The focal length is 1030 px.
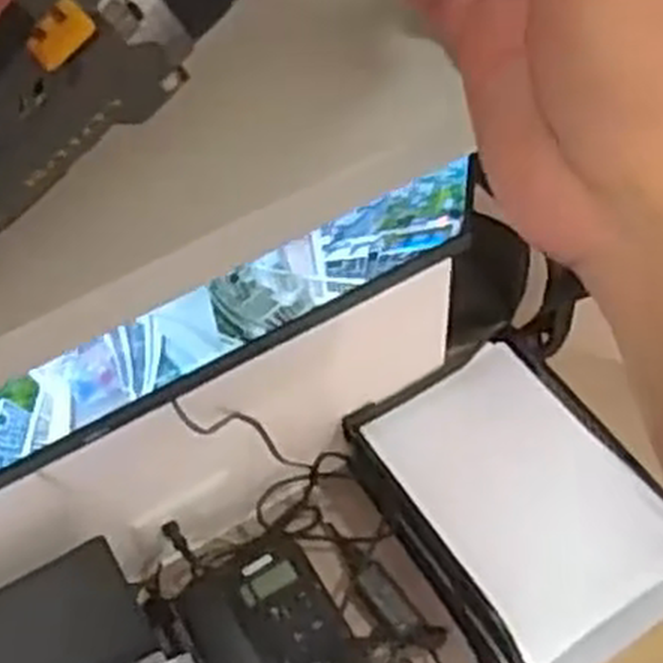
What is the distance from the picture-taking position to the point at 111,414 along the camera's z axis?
802 millimetres

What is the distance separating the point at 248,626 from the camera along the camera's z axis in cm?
112.2

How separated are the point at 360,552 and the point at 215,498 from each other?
0.178 m

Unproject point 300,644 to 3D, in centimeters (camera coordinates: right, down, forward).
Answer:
(-3.4, 33.1, 112.8)

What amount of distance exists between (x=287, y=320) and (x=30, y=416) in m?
0.214

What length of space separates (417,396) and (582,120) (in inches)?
38.32

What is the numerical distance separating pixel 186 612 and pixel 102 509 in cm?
15.1

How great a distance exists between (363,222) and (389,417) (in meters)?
0.459

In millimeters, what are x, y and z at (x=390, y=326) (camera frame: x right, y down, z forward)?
(68, -7, 1196)

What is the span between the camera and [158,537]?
116.4cm

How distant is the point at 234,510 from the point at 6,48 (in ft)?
3.350

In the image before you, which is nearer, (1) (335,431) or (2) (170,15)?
(2) (170,15)

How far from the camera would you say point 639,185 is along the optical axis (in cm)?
26.1

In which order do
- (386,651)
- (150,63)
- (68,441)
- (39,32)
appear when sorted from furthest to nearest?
(386,651)
(68,441)
(150,63)
(39,32)

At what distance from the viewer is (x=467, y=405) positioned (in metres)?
1.215

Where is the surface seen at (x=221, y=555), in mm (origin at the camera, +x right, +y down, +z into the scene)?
(-122, 246, 1158)

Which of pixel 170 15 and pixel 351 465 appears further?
pixel 351 465

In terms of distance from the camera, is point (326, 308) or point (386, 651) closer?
point (326, 308)

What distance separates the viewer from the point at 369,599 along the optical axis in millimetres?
1170

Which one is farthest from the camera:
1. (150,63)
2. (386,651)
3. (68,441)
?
(386,651)

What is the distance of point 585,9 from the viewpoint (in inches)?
9.81

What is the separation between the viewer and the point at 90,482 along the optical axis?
109.0 cm

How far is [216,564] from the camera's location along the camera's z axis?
1151 millimetres
